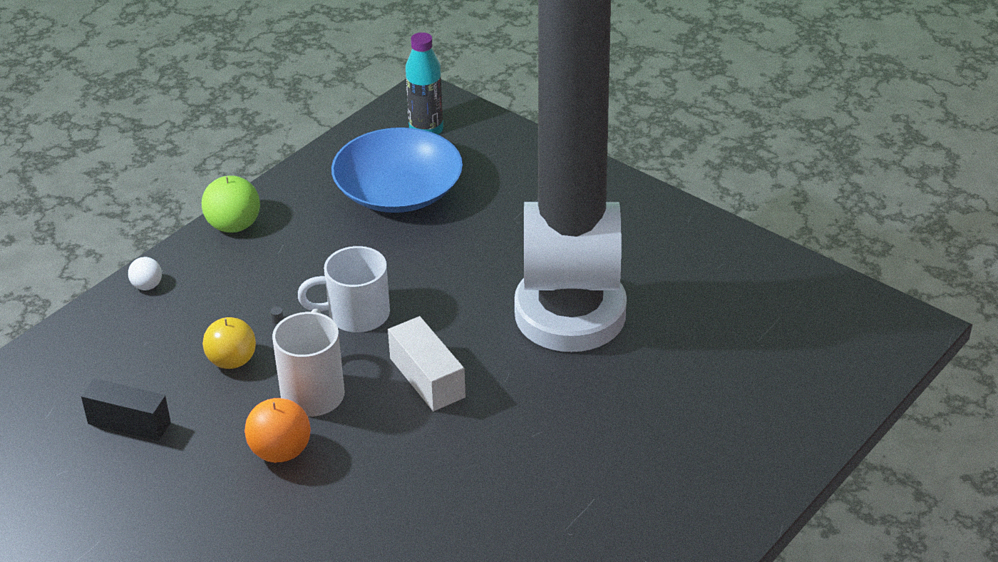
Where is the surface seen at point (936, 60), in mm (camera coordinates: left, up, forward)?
(-995, 502, 3789)

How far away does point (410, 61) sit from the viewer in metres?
2.349

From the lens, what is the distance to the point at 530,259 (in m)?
1.998

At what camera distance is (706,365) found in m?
2.051

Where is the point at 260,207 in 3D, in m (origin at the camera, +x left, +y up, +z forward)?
(0.329, 0.101, 2.300)

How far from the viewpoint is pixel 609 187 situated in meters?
2.323

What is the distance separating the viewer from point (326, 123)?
363.8cm

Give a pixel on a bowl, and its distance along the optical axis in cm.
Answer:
(396, 169), 235.5 cm

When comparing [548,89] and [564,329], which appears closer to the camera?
[548,89]

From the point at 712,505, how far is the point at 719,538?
1.93 inches

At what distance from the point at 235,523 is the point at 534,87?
2025 mm

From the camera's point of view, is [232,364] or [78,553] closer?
[78,553]

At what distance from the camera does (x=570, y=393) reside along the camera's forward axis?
2.018 m

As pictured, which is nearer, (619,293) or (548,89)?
(548,89)

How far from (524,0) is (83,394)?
2.268 meters

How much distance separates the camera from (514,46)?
3856mm

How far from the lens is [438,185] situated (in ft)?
7.607

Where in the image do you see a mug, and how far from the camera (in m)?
(313, 371), 1.947 m

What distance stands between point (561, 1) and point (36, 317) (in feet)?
5.476
